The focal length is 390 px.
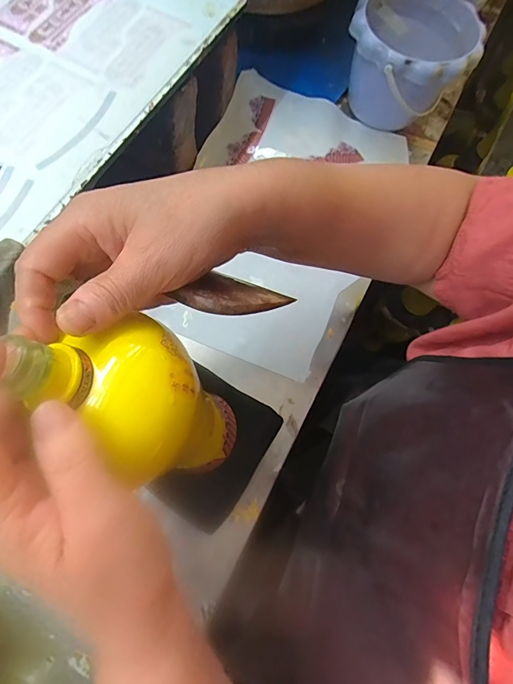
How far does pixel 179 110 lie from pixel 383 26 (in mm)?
343

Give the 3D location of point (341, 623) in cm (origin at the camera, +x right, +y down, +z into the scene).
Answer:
(4.9, 16.6, 23.0)

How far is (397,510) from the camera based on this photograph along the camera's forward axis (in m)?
0.227

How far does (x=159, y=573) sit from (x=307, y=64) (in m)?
0.708

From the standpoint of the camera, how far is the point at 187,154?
47.6cm

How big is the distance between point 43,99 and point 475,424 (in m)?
0.443

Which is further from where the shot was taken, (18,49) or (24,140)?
(18,49)

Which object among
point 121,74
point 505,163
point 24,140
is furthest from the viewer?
point 505,163

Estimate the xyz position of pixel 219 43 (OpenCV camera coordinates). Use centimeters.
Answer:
(-4.1, -32.1, 41.8)

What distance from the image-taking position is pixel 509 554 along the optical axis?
0.638 ft

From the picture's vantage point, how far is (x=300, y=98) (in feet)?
1.853

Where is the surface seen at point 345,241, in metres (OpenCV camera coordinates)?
(0.059, -0.068, 0.267)

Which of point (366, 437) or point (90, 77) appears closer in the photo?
point (366, 437)

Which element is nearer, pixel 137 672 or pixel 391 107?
pixel 137 672

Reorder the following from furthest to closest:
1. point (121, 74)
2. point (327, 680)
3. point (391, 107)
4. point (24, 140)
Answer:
1. point (391, 107)
2. point (121, 74)
3. point (24, 140)
4. point (327, 680)

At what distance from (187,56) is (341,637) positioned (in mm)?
504

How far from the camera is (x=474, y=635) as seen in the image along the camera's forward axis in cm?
16.2

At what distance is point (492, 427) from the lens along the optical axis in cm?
20.0

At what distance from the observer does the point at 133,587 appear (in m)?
0.156

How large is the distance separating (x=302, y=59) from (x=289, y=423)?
22.00 inches

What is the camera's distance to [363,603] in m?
0.218

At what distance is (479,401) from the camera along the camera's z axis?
21.6 centimetres

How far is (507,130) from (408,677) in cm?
82.9
